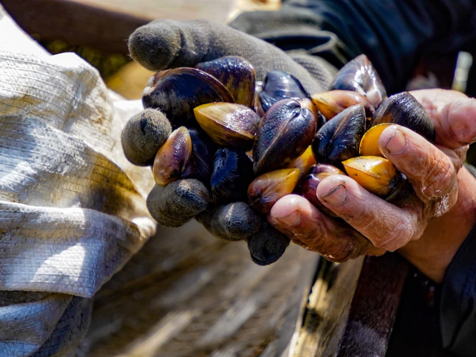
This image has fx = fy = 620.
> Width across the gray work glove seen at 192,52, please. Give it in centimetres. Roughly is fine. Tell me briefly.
11 centimeters wide.
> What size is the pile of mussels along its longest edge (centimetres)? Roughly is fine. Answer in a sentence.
That's around 15 centimeters.
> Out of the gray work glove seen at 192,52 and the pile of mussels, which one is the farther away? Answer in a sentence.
It's the gray work glove.
